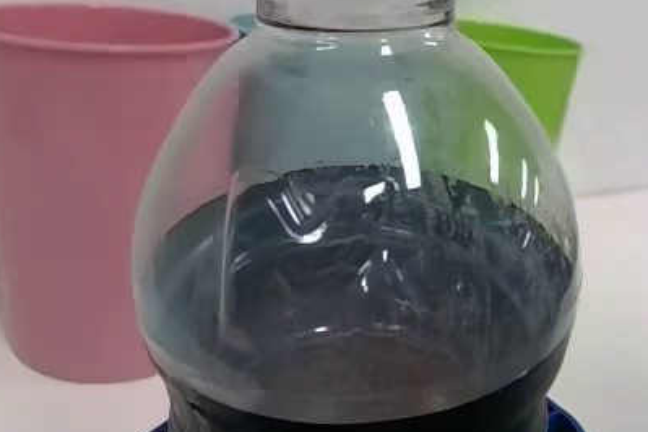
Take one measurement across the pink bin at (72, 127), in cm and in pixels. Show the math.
Real span ≈ 26.5 cm
Edges: (107, 7), (107, 380)
Apparent span = 380 − 7 = 373 px
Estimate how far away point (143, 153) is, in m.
0.368
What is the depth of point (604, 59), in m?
0.754
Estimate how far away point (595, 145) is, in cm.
80.8
